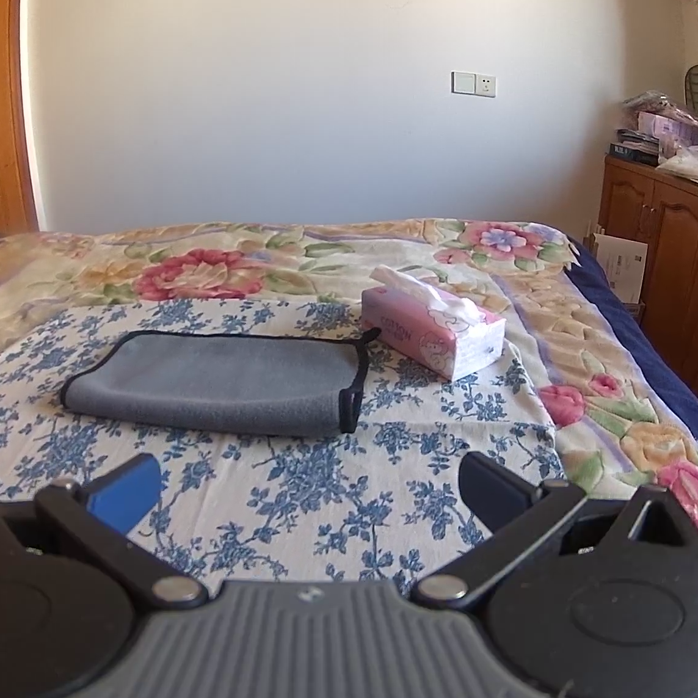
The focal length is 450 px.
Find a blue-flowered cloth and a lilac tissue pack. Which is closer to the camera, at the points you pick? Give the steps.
Blue-flowered cloth: pixel (365, 504), depth ~ 31.2 cm
Lilac tissue pack: pixel (436, 328), depth ~ 44.5 cm
Depths: 31.2 < 44.5
Closer to the camera: blue-flowered cloth
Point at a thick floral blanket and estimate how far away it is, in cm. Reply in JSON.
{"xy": [616, 441], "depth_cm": 38.6}
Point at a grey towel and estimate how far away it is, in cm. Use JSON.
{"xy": [179, 380], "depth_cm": 44.1}
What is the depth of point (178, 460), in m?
0.35
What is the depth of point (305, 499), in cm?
31.8
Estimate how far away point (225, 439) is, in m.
0.38
